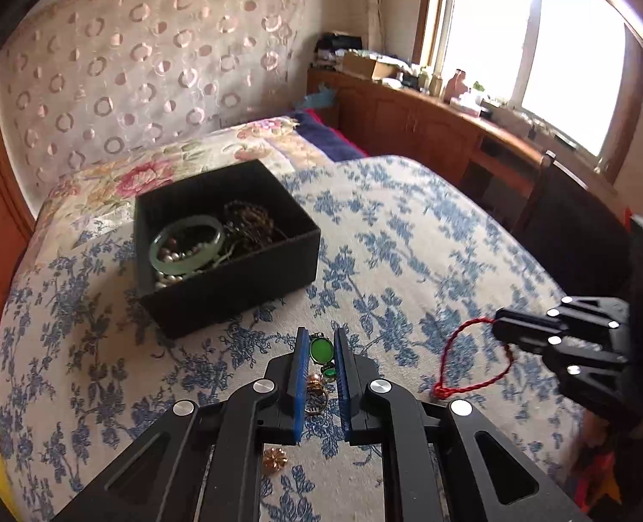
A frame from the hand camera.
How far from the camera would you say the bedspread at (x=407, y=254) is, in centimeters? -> About 25.2 cm.
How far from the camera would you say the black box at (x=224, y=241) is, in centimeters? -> About 21.4 cm.
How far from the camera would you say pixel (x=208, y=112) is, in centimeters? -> About 161.7 cm.
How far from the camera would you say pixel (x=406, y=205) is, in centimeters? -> About 31.1 cm.
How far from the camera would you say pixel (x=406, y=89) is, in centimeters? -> About 130.9 cm.
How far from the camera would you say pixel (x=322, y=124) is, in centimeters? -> About 122.1 cm.
